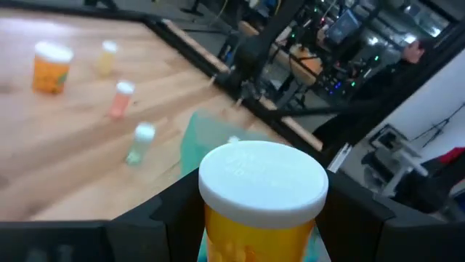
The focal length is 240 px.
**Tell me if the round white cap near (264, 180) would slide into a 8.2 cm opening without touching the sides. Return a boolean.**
true

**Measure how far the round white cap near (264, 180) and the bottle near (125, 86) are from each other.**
36.7 cm

